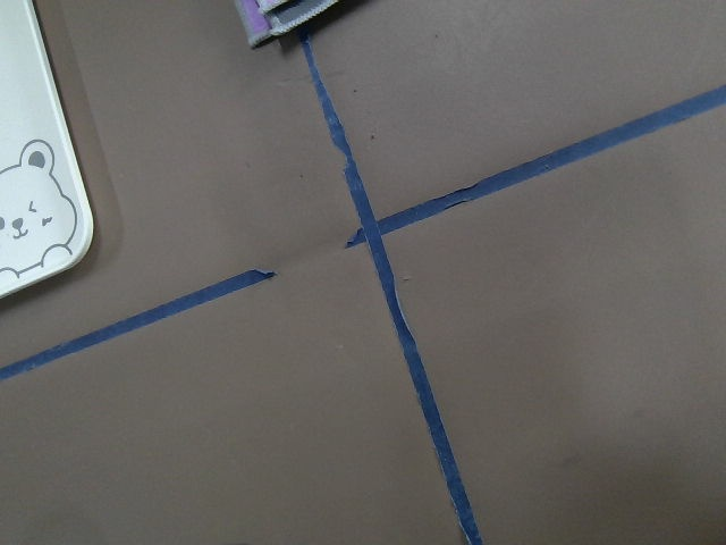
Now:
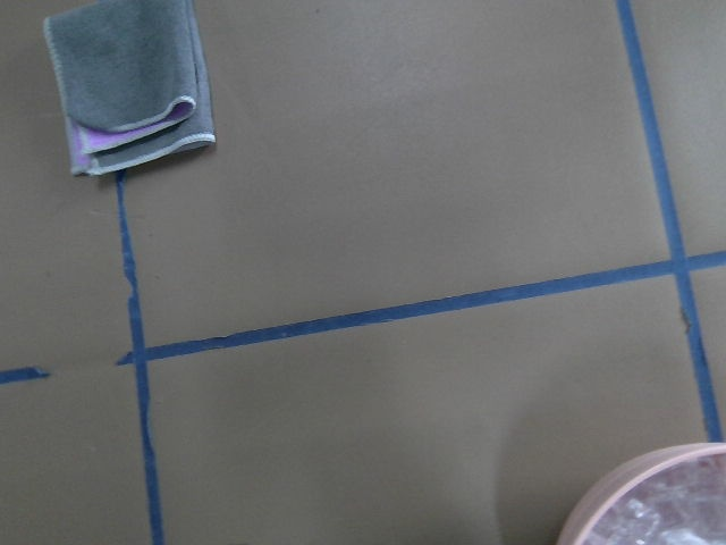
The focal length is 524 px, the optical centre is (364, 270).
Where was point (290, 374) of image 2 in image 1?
[565, 212]
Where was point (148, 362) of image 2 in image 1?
[383, 236]
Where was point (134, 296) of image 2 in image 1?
[350, 165]
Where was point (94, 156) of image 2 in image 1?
[273, 13]
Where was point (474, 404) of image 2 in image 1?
out of view
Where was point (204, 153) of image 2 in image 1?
out of view
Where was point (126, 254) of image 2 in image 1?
[331, 120]
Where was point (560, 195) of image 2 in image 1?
out of view
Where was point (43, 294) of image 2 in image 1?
[248, 188]
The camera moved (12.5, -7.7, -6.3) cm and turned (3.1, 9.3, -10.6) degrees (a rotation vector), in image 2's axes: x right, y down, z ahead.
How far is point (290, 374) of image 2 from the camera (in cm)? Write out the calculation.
In image 1: (565, 212)
Lens distortion: small
Without the rotation = (565, 212) rotated by (-3.1, -9.3, 10.6) degrees = (477, 271)
Parallax in x = 477 − 290 = 187 px
Pixels from centre = 477 − 364 = 113 px
Depth = (focal length × move right − pixels from centre × move ahead) / parallax = (524 × 12.5 − 113 × (-6.3)) / 187 = (6550 − (-711.9)) / 187 = 7261.9 / 187 = 38.8 cm
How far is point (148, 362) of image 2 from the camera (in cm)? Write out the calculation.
In image 1: (383, 236)
Lens distortion: small
Without the rotation = (383, 236) rotated by (-3.1, -9.3, 10.6) degrees = (301, 260)
Parallax in x = 301 − 148 = 153 px
Pixels from centre = 301 − 364 = -63 px
Depth = (focal length × move right − pixels from centre × move ahead) / parallax = (524 × 12.5 − (-63) × (-6.3)) / 153 = (6550 − 396.9) / 153 = 6153.1 / 153 = 40.2 cm
